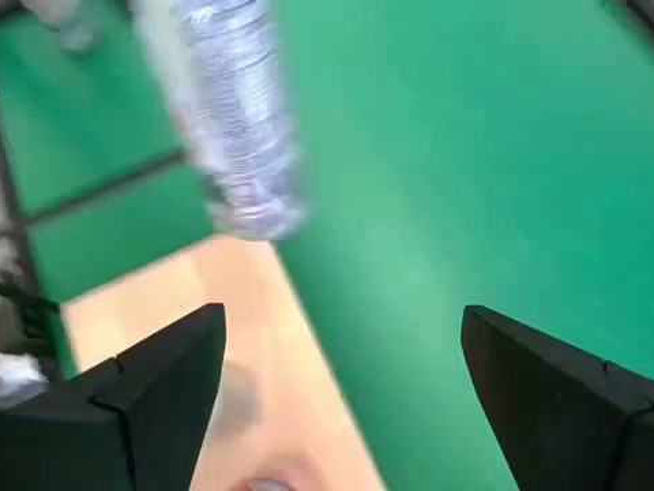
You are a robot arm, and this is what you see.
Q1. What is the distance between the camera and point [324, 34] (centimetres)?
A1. 54.0

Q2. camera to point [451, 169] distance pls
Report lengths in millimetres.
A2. 472

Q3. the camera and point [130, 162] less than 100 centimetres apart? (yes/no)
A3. yes

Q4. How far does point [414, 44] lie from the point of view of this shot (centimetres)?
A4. 53.1

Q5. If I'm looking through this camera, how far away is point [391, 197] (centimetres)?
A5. 46.4

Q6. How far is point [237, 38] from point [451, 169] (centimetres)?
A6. 33.7

